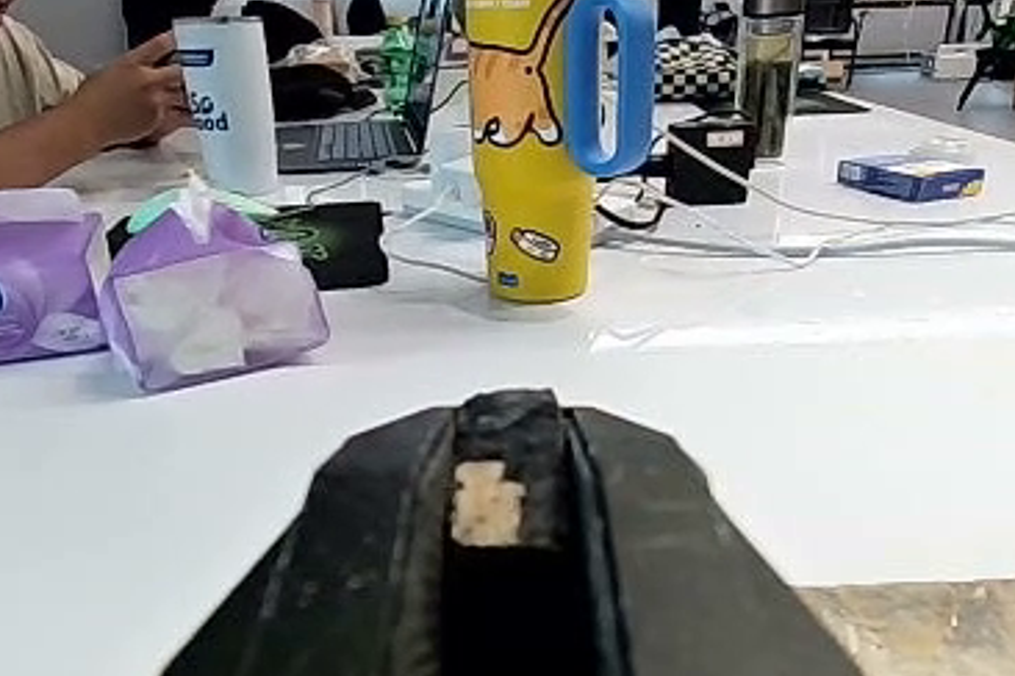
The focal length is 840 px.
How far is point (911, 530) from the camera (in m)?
0.27
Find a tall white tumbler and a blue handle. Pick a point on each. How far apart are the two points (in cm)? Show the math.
Tall white tumbler: at (223, 59), depth ≈ 79.1 cm
Blue handle: at (636, 26), depth ≈ 41.0 cm
Offset in the image plane ≈ 35.1 cm
Depth offset = 79.1 − 41.0 = 38.1 cm
Total distance = √(offset in the image plane² + depth offset²) = √(35.1² + 38.1²) = 51.8 cm
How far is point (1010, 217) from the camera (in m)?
0.58
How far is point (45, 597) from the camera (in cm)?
24.9
